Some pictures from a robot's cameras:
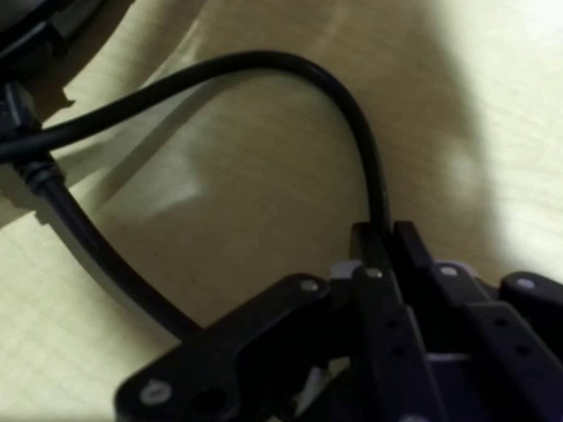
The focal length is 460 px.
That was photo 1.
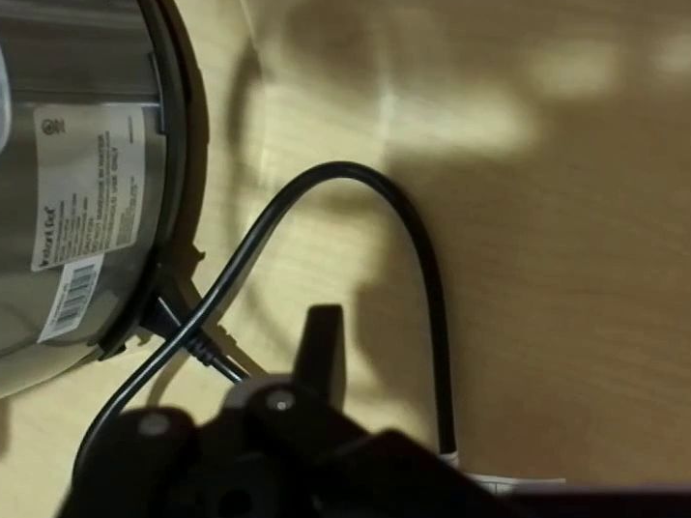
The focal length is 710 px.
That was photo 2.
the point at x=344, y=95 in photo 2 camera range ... 31.9 cm
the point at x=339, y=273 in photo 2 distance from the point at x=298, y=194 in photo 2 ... 4.1 cm
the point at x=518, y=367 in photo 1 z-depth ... 8.3 cm
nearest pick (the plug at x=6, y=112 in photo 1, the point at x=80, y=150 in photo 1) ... the plug at x=6, y=112 in photo 1
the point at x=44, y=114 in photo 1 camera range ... 19.7 cm
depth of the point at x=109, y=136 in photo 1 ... 19.2 cm
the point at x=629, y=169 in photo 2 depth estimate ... 27.3 cm
